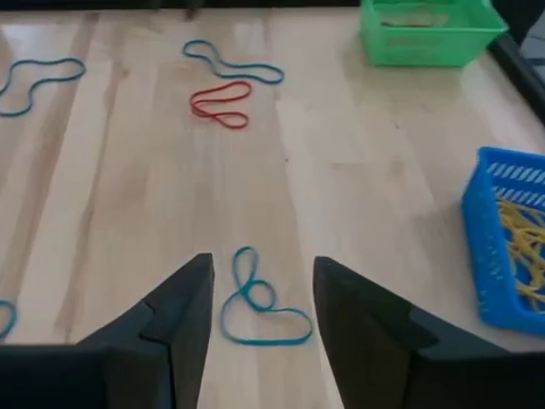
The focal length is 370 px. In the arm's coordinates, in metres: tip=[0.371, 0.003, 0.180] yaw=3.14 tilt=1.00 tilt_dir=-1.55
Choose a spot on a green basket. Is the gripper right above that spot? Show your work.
Green basket: pixel (418, 32)
Spot straight below the gripper: (253, 391)
Error right in the picture ≈ 0.203 m
Error up in the picture ≈ 0.370 m
Picture right, in the arm's axes = (cos(yaw), sin(yaw)) = (cos(3.14), sin(3.14)) = (-1.000, 0.002)
Picture up, in the arm's axes = (-sin(yaw), cos(yaw)) = (-0.002, -1.000)
Move = error right × picture right + error up × picture up = 0.203 × (-1.000, 0.002) + 0.370 × (-0.002, -1.000) = (-0.204, -0.370) m
New position = tip + move = (0.371, 0.003) + (-0.204, -0.370) = (0.167, -0.367) m
Length of the move = √((-0.204)² + (-0.370)²) = 0.423 m
Lined up (within 0.02 m)? 0.423 ≥ 0.02, so no
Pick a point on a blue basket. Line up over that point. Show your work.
Blue basket: pixel (544, 182)
Spot straight below the gripper: (253, 391)
Error right in the picture ≈ 0.264 m
Error up in the picture ≈ 0.162 m
Picture right, in the arm's axes = (cos(yaw), sin(yaw)) = (cos(3.14), sin(3.14)) = (-1.000, 0.002)
Picture up, in the arm's axes = (-sin(yaw), cos(yaw)) = (-0.002, -1.000)
Move = error right × picture right + error up × picture up = 0.264 × (-1.000, 0.002) + 0.162 × (-0.002, -1.000) = (-0.264, -0.161) m
New position = tip + move = (0.371, 0.003) + (-0.264, -0.161) = (0.107, -0.158) m
Length of the move = √((-0.264)² + (-0.161)²) = 0.309 m
Lined up before moving (within 0.02 m)? 0.309 ≥ 0.02, so no
